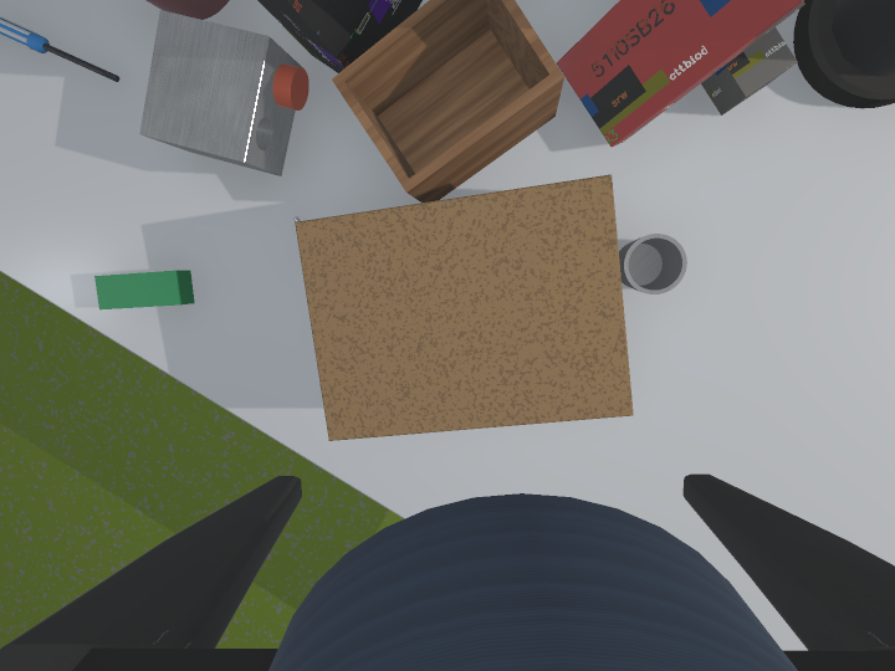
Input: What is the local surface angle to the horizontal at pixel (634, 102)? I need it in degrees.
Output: 33
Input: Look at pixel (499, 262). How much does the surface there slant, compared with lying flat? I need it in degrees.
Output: 0
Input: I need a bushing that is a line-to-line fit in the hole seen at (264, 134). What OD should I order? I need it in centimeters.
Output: 2
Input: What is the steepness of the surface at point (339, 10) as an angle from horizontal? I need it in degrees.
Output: 90
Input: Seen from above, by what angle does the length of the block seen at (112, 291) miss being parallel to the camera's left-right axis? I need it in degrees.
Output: 4
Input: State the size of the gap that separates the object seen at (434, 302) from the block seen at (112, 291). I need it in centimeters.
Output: 12
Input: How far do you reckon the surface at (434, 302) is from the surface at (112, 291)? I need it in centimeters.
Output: 25
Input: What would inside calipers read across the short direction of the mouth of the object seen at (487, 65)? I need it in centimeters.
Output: 6
